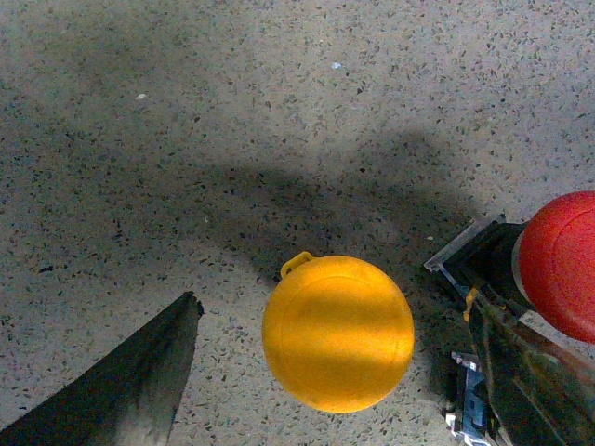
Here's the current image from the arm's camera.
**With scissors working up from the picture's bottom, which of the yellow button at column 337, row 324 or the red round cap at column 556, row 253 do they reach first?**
the yellow button

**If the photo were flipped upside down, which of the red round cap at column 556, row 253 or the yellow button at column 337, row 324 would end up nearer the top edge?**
the yellow button

